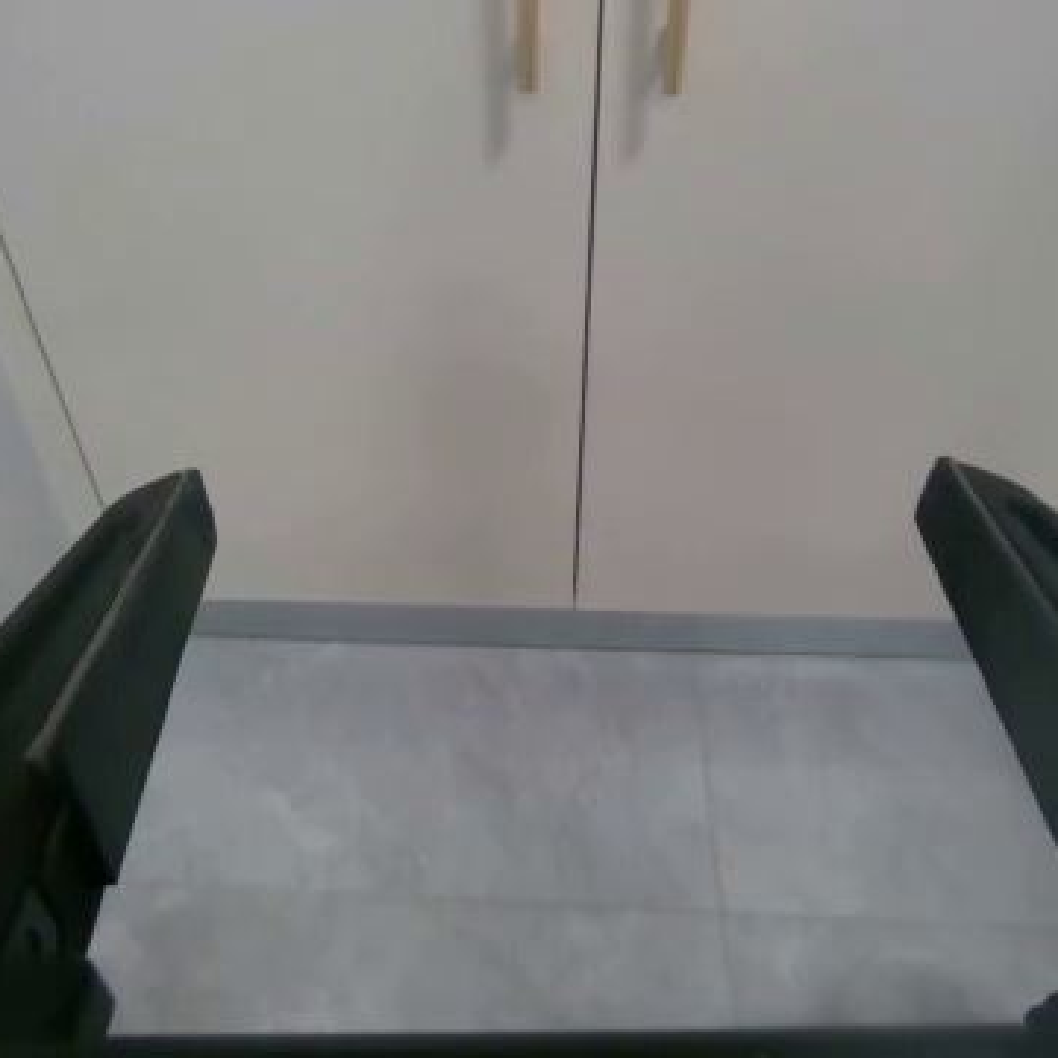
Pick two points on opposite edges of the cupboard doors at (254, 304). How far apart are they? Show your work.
Real span ≈ 40.2 cm
Endpoints: (30, 304), (583, 304)
Span in pixels = 583 − 30 = 553 px
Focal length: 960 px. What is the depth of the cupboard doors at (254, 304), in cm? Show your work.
Depth = focal length × real span / span in pixels = 960 × 40.2 / 553 = 69.8 cm
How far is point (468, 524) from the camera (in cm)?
83.8
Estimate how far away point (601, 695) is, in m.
0.97
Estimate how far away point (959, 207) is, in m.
0.62
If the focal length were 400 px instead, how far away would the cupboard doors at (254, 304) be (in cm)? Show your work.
Depth = focal length × real span / span in pixels = 400 × 40.2 / 553 = 29.1 cm
